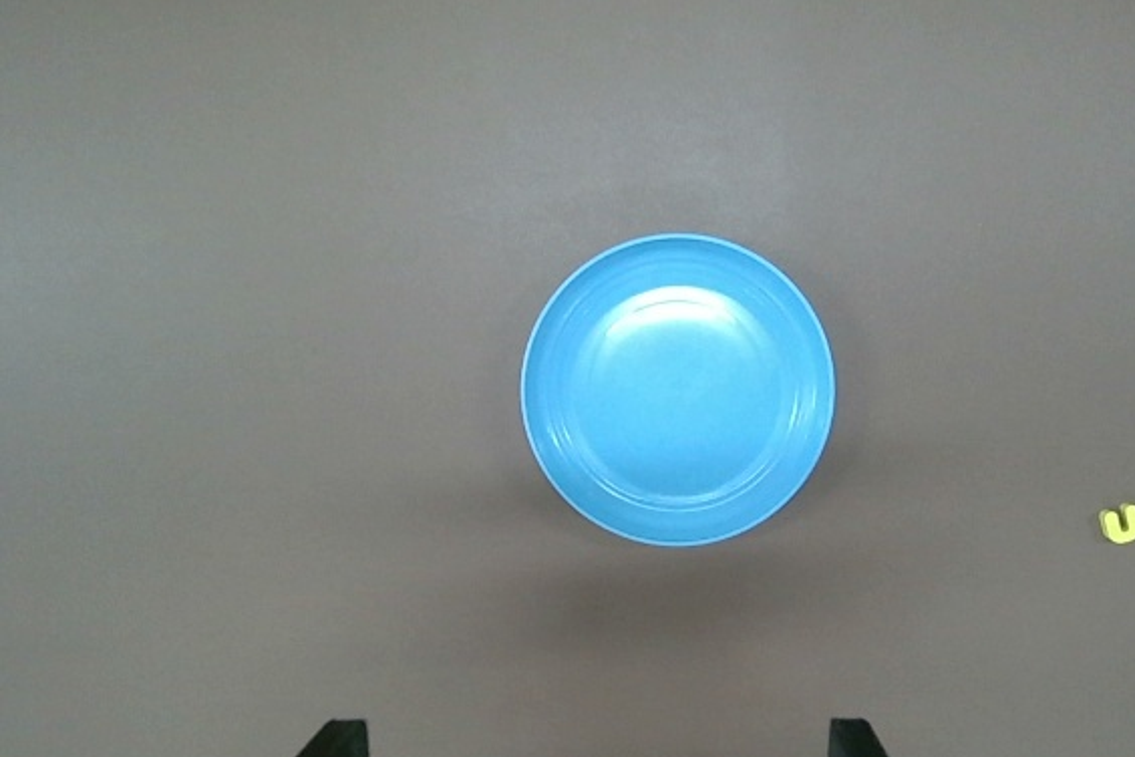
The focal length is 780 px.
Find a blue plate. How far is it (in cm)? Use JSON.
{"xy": [677, 363], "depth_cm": 50.7}
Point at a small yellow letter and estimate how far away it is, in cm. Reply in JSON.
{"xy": [1123, 528], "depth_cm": 52.3}
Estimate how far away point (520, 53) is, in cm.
48.2
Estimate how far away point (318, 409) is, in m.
0.521
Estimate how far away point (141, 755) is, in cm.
56.4
